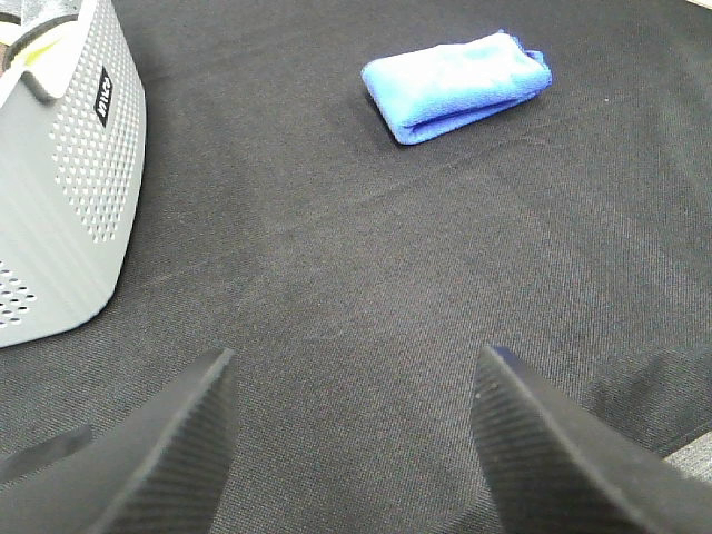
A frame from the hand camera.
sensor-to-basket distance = 0.377 metres
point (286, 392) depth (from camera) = 0.384 metres
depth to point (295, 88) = 0.615 metres
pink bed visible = false
